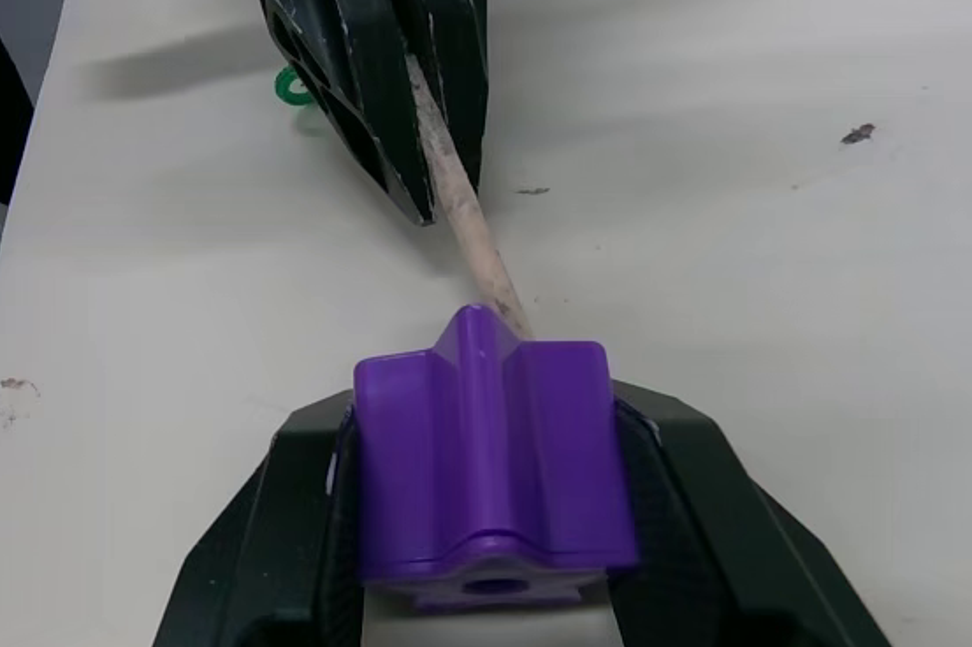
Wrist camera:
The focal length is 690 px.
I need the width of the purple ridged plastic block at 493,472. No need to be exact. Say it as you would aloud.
three centimetres

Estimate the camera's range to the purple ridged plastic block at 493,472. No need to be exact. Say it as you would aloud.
seven centimetres

